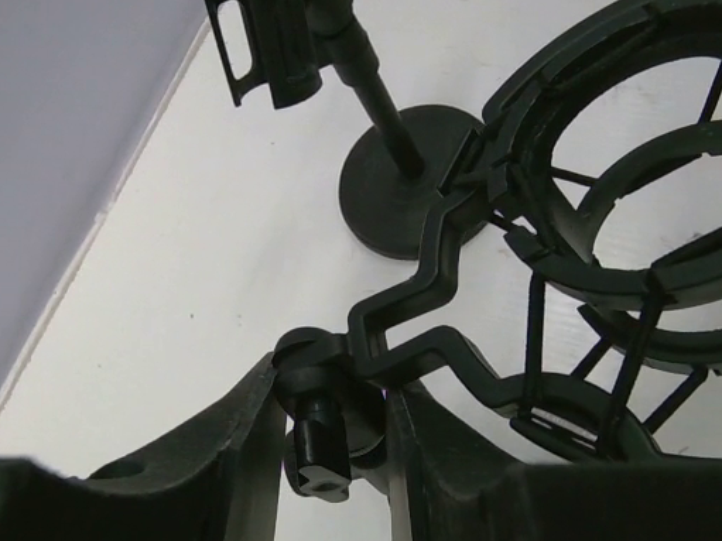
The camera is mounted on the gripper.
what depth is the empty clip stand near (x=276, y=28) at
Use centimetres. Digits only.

21.3

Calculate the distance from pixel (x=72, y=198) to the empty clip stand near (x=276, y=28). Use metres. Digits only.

0.352

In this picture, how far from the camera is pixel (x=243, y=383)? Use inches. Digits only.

4.7

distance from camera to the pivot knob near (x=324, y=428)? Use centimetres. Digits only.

11.7

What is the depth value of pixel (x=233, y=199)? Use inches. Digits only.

17.6

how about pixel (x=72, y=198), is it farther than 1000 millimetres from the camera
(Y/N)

N

